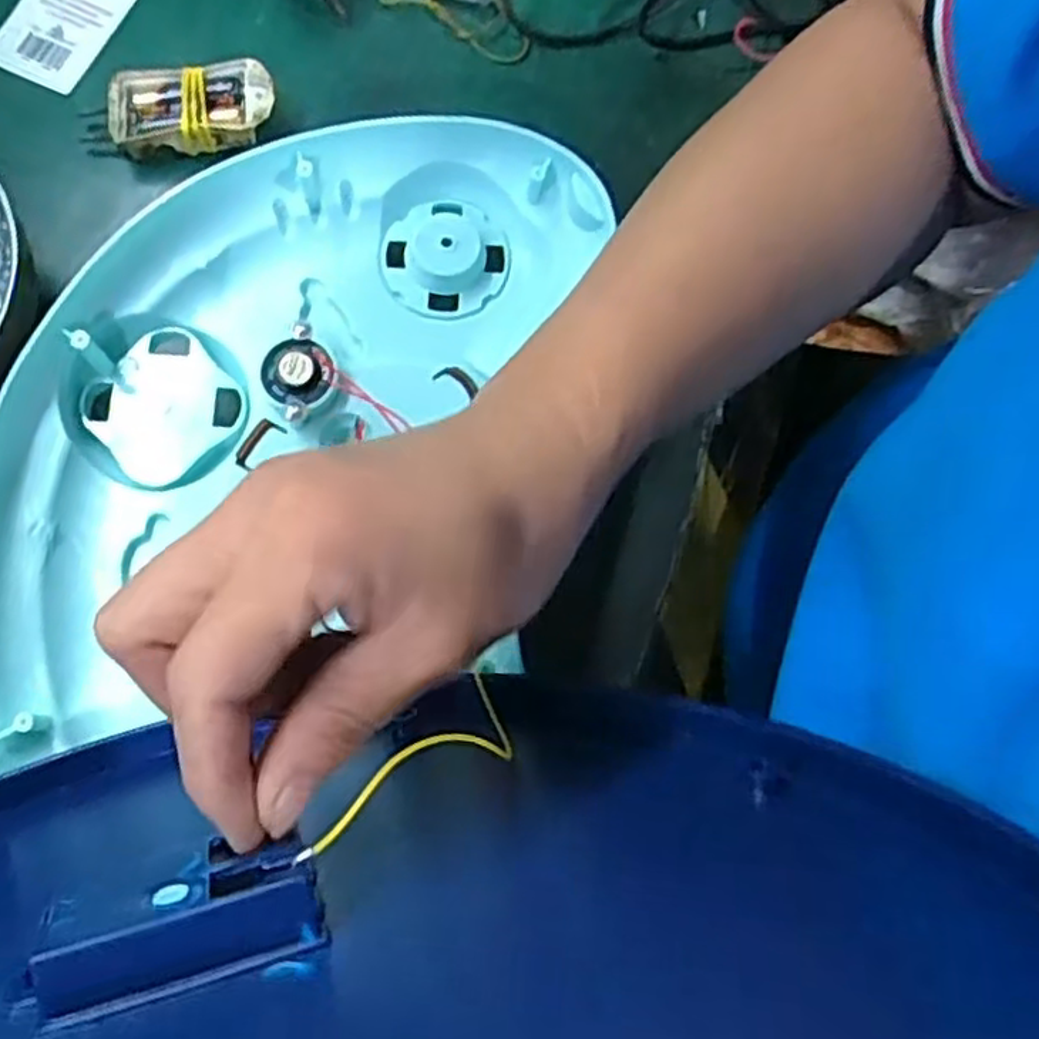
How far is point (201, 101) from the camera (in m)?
0.418
